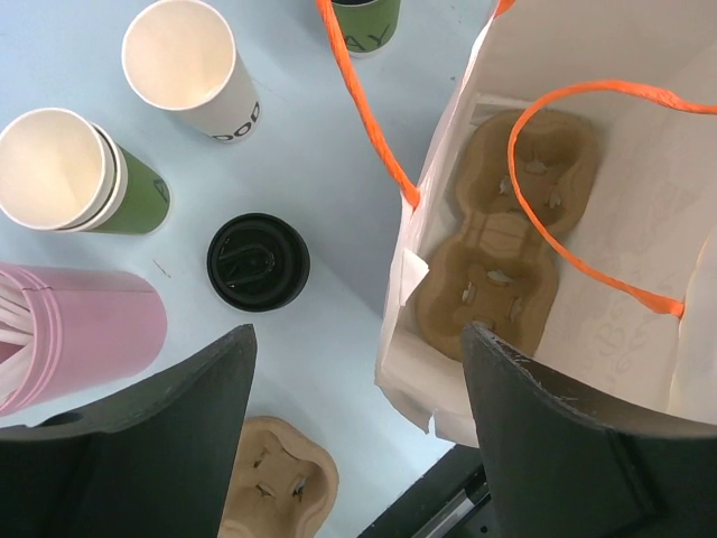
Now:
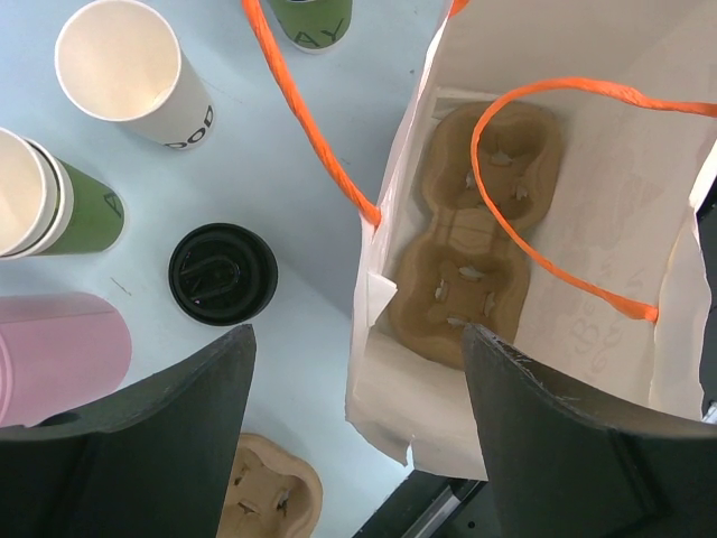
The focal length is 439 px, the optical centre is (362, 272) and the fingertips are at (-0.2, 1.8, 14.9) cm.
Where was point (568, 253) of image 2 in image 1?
[598, 260]
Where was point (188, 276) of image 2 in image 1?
[226, 261]
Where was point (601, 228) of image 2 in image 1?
[633, 235]
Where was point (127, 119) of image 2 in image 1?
[180, 109]
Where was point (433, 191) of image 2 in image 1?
[466, 194]
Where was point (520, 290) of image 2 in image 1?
[547, 296]
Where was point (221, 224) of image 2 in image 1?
[260, 214]
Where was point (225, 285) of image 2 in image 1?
[259, 272]
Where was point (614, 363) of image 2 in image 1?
[639, 364]
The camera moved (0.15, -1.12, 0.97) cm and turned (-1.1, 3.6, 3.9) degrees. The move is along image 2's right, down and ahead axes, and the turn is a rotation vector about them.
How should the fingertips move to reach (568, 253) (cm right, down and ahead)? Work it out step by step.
Same point in image 1: (598, 260)
Lens distortion: small
Corrected for the turn = (598, 260) rotated by (1.1, -3.6, -3.9) degrees = (562, 237)
Disparity in y = 237 - 253 = -16 px
Pixels from centre = 237 - 272 = -35 px
Depth = (focal length * move down - pixels from centre * move ahead) / disparity = (439 * (-1.12) - (-35) * 0.97) / (-16) = (-491.68 - (-33.95)) / (-16) = -457.73 / (-16) = 28.6 cm
Right of the camera = (x - centre x) * depth / focal length = (568 - 362) * 28.6 / 439 = 13.4 cm
Down from the camera = (y - centre y) * depth / focal length = (253 - 272) * 28.6 / 439 = -1.2 cm
From the fingertips = (right, down, depth) - fingertips = (13.4, -1.2, 28.6) - (-0.2, 1.8, 14.9) = (13.6, -3.0, 13.7) cm
Is that point where the fingertips would close? no
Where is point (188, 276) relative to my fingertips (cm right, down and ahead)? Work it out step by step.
Same point in image 1: (226, 261)
Lens distortion: small
Corrected for the turn = (226, 261) rotated by (1.1, -3.6, -3.9) degrees = (194, 263)
Disparity in y = 263 - 276 = -13 px
Pixels from centre = 263 - 272 = -9 px
Depth = (focal length * move down - pixels from centre * move ahead) / disparity = (439 * (-1.12) - (-9) * 0.97) / (-13) = (-491.68 - (-8.73)) / (-13) = -482.95 / (-13) = 37.1 cm
Right of the camera = (x - centre x) * depth / focal length = (188 - 362) * 37.1 / 439 = -14.7 cm
Down from the camera = (y - centre y) * depth / focal length = (276 - 272) * 37.1 / 439 = 0.3 cm
From the fingertips = (right, down, depth) - fingertips = (-14.7, 0.3, 37.1) - (-0.2, 1.8, 14.9) = (-14.5, -1.5, 22.2) cm
Is that point where the fingertips would close? no
